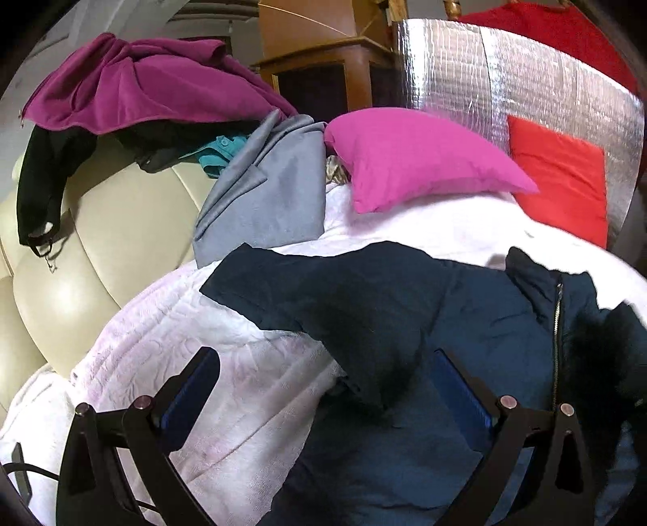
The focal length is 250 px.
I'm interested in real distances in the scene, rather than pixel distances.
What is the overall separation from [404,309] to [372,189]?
21.5 cm

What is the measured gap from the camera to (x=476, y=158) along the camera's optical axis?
0.340 m

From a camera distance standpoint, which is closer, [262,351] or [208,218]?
[262,351]

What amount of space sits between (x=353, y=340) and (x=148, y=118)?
48.8 cm

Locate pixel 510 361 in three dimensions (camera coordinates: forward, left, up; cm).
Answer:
(19.8, -19.9, -9.0)

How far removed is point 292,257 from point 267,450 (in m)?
0.267

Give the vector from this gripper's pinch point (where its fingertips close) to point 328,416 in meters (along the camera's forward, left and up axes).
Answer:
(0.067, -0.005, -0.091)

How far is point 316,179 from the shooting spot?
0.478 m

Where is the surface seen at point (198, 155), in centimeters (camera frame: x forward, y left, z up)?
(44.5, 27.3, 26.8)

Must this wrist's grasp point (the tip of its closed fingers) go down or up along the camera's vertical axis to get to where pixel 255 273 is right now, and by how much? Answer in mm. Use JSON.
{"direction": "up", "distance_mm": 40}

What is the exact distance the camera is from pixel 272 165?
0.490 m

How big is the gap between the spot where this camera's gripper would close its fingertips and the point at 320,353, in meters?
0.145

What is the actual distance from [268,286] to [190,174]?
1.125 feet

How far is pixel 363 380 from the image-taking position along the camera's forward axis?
0.176 m

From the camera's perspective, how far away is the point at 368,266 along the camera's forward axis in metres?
0.268

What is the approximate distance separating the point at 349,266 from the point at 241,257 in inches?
7.98

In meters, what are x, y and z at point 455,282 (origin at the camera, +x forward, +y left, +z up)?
(0.291, -0.172, -0.007)

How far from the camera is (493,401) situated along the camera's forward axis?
0.063m

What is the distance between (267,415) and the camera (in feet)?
0.688

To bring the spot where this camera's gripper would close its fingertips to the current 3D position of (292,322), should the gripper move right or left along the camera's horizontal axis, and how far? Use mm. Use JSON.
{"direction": "left", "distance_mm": 34}

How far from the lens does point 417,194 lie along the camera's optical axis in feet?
1.207

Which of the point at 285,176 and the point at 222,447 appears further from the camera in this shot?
the point at 285,176

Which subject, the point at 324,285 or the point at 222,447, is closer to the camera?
the point at 222,447

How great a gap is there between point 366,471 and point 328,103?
2.907 feet

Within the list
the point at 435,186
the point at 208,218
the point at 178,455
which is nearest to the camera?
the point at 178,455

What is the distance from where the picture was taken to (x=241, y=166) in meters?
0.465

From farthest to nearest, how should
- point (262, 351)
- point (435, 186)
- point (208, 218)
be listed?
point (208, 218), point (435, 186), point (262, 351)
